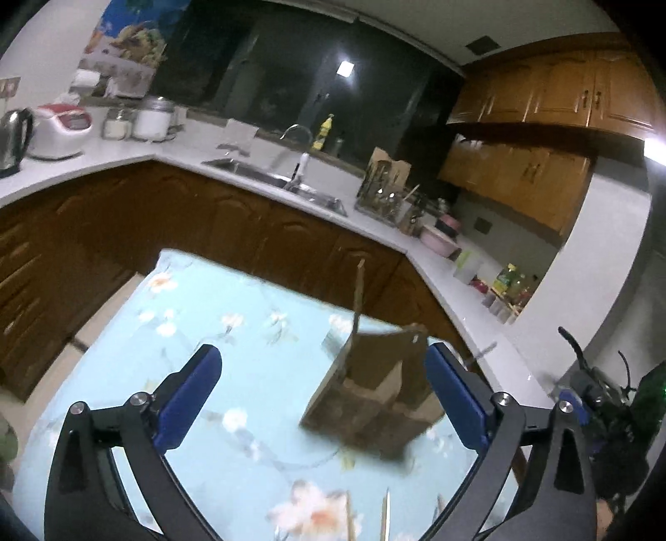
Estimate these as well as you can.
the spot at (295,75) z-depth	1.442 m
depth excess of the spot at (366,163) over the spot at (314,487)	1.478 m
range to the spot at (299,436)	0.293 m
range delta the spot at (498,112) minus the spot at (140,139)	-0.179 m
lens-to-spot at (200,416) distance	0.256 m
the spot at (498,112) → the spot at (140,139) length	2.091 m
